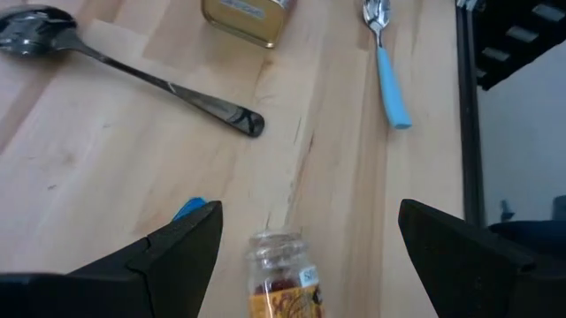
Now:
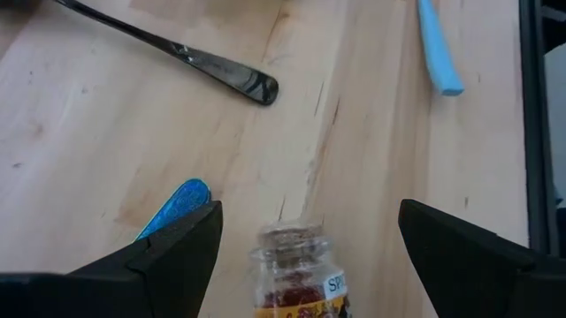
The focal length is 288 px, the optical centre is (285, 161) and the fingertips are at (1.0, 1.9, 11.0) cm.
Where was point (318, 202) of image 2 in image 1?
[297, 217]
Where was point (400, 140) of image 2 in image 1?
[363, 165]
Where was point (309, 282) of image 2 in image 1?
[289, 274]
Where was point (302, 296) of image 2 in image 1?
[284, 284]
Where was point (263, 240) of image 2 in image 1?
[253, 243]
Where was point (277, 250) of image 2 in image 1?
[265, 251]
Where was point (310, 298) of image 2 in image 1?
[290, 286]
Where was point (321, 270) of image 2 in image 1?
[298, 265]
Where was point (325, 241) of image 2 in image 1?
[301, 243]
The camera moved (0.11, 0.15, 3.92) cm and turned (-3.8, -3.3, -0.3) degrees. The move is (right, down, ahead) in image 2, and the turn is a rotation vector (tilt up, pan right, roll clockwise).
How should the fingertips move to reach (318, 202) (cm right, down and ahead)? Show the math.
Same point in image 1: (297, 217)
Lens distortion: small
Corrected for the turn = (297, 217) rotated by (3.8, 3.3, 0.3) degrees = (313, 198)
Disparity in x = 313 - 318 = -5 px, too small to triangulate
Depth by eye: about 15.8 cm
Right of the camera = (x - centre x) * depth / focal length = (318 - 285) * 15.8 / 288 = 1.8 cm
Down from the camera = (y - centre y) * depth / focal length = (202 - 161) * 15.8 / 288 = 2.2 cm
Offset = (right, down, depth) - fingertips = (1.8, 2.2, 15.8) - (1.0, 1.9, 11.0) = (0.8, 0.3, 4.8) cm
Between the fingers? no
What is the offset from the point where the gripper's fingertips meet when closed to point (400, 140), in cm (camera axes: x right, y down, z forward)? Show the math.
Same point in image 1: (363, 165)
Lens distortion: small
Corrected for the turn = (363, 165) rotated by (3.8, 3.3, 0.3) degrees = (381, 146)
Disparity in x = 381 - 400 = -19 px
Pixels from centre = 381 - 285 = 96 px
Depth = (focal length * move right - pixels from centre * move ahead) / disparity = (288 * 0.11 - 96 * 3.92) / (-19) = (31.68 - 376.32) / (-19) = -344.64 / (-19) = 18.1 cm
Right of the camera = (x - centre x) * depth / focal length = (400 - 285) * 18.1 / 288 = 7.2 cm
Down from the camera = (y - centre y) * depth / focal length = (140 - 161) * 18.1 / 288 = -1.3 cm
Offset = (right, down, depth) - fingertips = (7.2, -1.3, 18.1) - (1.0, 1.9, 11.0) = (6.2, -3.2, 7.1) cm
Between the fingers? no
